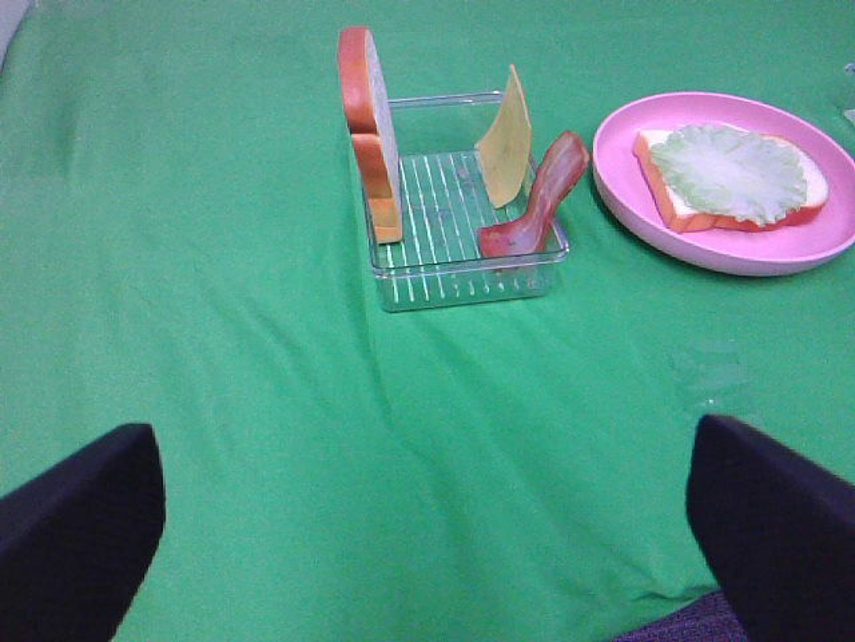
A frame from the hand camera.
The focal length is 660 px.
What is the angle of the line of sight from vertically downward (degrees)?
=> 38°
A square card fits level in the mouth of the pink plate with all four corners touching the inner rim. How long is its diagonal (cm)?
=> 19.7 centimetres
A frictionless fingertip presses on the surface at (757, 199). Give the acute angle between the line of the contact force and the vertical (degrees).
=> 7°
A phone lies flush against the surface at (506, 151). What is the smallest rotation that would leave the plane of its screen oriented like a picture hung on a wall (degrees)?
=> 15°
